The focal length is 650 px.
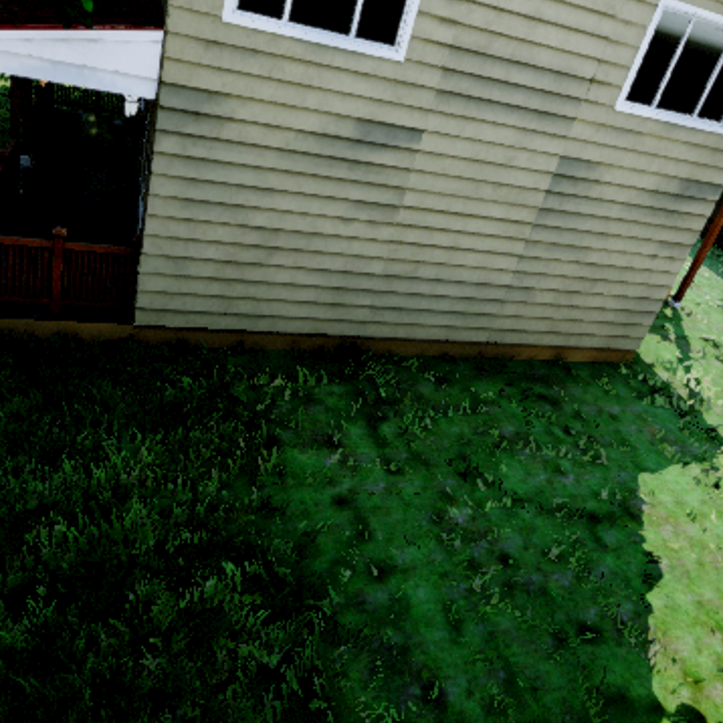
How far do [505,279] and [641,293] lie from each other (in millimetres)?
2539

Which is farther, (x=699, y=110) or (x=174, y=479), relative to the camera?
(x=699, y=110)

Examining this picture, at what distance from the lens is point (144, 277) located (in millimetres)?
7626

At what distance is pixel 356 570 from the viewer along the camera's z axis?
20.9 ft

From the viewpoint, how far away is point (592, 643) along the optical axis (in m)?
6.38

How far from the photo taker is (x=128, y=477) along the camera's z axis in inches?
258

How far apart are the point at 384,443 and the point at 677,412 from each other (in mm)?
5152

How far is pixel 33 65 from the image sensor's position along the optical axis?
5.95 metres

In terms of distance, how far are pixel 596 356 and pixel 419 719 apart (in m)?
6.95

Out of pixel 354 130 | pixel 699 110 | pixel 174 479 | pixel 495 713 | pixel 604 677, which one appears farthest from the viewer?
pixel 699 110

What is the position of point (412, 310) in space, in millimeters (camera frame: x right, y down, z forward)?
(732, -757, 9041)

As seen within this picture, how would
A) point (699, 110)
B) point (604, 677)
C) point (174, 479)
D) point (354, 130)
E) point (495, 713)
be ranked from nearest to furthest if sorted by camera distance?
point (495, 713)
point (604, 677)
point (174, 479)
point (354, 130)
point (699, 110)

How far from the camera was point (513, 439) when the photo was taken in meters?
8.56

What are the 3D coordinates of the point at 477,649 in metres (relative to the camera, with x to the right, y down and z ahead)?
(1.02, 2.46, 6.03)

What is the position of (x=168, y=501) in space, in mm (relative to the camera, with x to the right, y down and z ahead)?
(-1822, 1288, 6436)

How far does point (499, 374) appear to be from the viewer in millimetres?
9734

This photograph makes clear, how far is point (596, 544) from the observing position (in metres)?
7.42

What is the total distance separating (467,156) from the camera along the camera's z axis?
7.75 m

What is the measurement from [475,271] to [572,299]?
1861 millimetres

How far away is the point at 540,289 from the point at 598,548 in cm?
373

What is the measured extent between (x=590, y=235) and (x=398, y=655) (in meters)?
6.15

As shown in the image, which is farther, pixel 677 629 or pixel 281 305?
pixel 281 305
